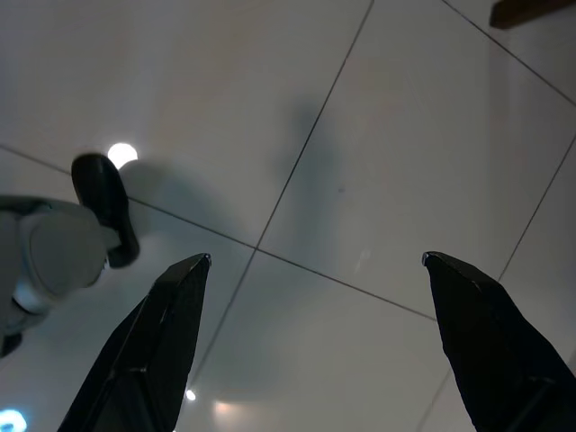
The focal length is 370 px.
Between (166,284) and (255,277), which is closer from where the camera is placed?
(166,284)

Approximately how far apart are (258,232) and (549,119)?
723mm

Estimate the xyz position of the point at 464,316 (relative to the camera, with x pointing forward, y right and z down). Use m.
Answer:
(0.087, 0.042, 0.025)

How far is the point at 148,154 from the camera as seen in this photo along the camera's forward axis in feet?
1.92

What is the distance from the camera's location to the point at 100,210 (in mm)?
548

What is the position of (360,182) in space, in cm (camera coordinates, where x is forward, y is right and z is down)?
(67.1, 13.2, -5.2)

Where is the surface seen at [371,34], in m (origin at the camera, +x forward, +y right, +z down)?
(0.634, 0.144, -0.305)

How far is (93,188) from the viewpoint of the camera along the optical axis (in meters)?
0.55

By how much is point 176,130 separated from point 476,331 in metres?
0.57

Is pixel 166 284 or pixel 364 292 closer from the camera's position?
pixel 166 284

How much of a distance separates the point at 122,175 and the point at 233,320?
31.2cm

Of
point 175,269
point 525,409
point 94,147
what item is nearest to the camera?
point 525,409

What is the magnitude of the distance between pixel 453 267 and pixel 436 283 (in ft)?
0.03

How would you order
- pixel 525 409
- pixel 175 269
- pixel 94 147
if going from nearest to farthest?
pixel 525 409, pixel 175 269, pixel 94 147

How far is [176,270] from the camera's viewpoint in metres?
0.09

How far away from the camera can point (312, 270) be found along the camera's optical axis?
678mm

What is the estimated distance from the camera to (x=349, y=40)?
2.049 feet

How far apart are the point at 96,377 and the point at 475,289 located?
0.08 metres

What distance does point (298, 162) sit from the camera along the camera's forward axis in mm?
642

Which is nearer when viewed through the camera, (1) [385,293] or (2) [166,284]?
(2) [166,284]

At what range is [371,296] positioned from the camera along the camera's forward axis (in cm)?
71.8

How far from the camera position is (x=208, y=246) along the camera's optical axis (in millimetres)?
623

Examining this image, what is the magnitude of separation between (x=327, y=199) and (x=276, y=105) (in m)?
0.18
